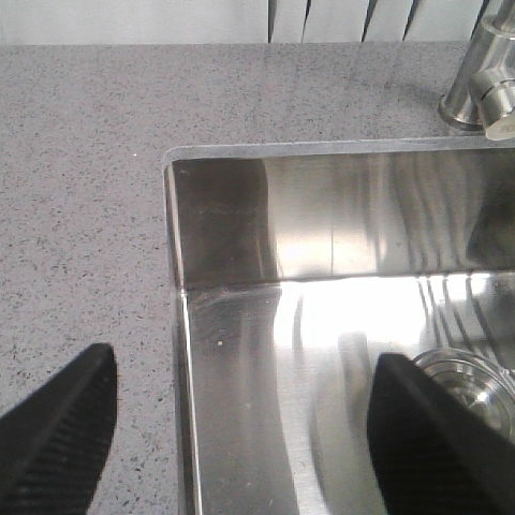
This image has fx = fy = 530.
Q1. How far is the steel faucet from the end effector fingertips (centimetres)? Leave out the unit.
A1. 41.3

